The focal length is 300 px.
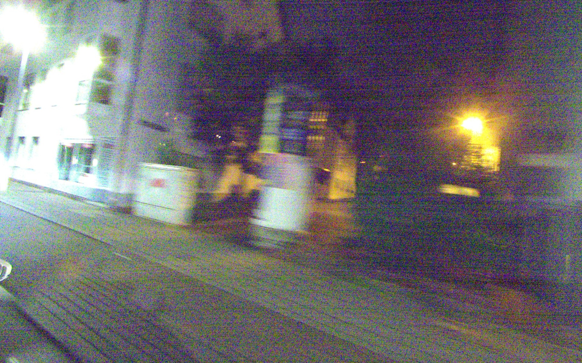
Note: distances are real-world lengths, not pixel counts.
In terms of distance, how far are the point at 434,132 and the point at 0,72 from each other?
2345 centimetres

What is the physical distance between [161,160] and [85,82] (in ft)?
14.4

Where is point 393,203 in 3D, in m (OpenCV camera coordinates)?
(1.74, 0.23, 5.13)

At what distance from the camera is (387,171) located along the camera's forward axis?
596cm

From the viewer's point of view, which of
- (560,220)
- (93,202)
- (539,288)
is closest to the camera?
(560,220)

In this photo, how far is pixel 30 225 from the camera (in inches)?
262

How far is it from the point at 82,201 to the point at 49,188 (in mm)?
3243

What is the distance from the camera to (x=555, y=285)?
171 inches

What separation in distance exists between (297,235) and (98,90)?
10108 mm

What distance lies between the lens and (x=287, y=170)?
7.51 meters

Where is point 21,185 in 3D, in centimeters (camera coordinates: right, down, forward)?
(-1287, -18, 1422)

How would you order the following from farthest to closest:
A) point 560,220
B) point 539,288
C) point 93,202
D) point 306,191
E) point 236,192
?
point 236,192 > point 93,202 > point 306,191 > point 539,288 > point 560,220

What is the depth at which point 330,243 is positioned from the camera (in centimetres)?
837

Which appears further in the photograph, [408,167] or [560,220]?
[408,167]

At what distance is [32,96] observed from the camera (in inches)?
594

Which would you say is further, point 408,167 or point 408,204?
point 408,167

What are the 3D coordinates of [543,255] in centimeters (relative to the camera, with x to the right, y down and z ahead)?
(415, 105, 495)

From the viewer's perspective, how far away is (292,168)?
7531 millimetres

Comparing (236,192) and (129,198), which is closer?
(129,198)

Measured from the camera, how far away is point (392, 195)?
528cm

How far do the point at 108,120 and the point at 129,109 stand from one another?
4.28 feet

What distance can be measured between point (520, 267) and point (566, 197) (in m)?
2.24

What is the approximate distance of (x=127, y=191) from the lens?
9.92 m
